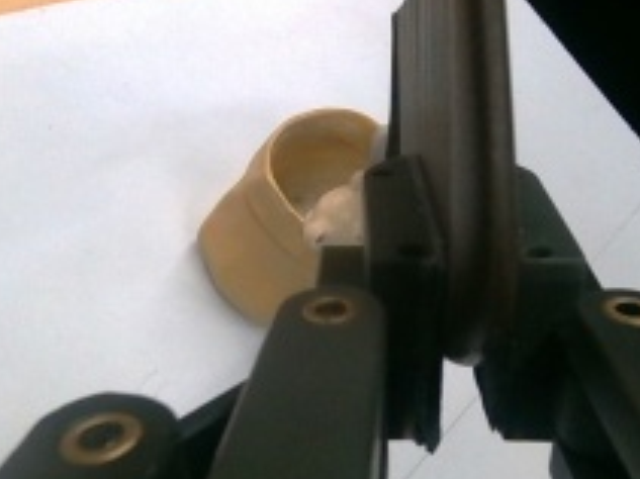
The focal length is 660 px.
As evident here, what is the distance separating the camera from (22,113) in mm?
325

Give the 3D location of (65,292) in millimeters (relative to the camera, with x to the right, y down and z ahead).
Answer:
(-107, 23, 293)

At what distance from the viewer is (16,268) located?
0.289 meters

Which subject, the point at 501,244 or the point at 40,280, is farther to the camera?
the point at 40,280

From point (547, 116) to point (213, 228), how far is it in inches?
12.45

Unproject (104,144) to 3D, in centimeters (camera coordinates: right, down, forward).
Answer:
(-10.2, -4.5, 33.4)

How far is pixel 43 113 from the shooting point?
12.95 inches

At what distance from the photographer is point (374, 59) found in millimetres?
449

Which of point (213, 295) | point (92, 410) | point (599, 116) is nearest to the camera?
point (92, 410)

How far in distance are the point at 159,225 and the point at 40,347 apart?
78 millimetres

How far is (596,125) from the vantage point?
530 mm

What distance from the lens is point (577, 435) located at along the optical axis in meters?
0.079

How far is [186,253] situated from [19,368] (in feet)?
0.289

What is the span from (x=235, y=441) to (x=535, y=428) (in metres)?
0.046

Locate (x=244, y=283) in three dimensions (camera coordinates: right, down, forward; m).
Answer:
(-0.033, 0.020, 0.301)

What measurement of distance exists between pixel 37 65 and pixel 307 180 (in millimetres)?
144

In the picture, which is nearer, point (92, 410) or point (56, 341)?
point (92, 410)

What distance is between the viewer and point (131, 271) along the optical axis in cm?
30.9

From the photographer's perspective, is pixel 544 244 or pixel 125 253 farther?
pixel 125 253

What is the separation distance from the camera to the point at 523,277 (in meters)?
0.082

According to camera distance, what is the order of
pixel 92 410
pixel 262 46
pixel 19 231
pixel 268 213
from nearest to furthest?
pixel 92 410 → pixel 268 213 → pixel 19 231 → pixel 262 46

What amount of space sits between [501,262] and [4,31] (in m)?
0.328

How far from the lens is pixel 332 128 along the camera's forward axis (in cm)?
30.4
